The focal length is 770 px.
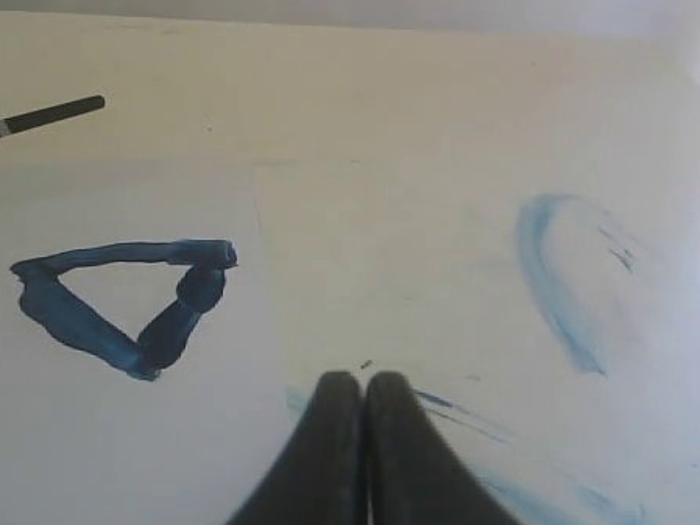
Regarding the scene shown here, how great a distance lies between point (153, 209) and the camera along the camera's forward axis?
0.451 meters

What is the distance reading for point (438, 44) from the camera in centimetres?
68.3

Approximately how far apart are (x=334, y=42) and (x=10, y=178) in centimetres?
31.6

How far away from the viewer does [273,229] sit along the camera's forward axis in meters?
0.441

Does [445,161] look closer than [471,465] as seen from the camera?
No

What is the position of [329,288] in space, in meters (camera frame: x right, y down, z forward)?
(-0.011, 0.014, 0.400)

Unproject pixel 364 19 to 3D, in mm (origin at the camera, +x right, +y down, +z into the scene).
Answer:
(14, -243, 759)

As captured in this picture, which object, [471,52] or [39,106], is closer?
[39,106]

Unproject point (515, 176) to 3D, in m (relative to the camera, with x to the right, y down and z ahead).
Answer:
(0.108, -0.056, 0.499)

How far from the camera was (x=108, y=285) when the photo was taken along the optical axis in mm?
394

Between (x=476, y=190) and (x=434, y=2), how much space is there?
13.24 inches

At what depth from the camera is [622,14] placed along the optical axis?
2.430ft

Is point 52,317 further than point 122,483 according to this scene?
Yes

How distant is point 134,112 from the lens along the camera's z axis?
0.551m

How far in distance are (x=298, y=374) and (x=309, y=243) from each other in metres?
0.101

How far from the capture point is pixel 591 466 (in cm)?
31.9

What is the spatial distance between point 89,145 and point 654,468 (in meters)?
0.387

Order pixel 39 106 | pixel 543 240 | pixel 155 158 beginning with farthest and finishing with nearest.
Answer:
pixel 39 106 > pixel 155 158 > pixel 543 240

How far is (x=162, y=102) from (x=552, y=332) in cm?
33.9

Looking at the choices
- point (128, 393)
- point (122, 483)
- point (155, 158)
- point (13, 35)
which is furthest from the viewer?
point (13, 35)

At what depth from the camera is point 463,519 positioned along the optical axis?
0.253 feet

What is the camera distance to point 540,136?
21.53 inches

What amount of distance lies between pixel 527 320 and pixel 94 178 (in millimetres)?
276
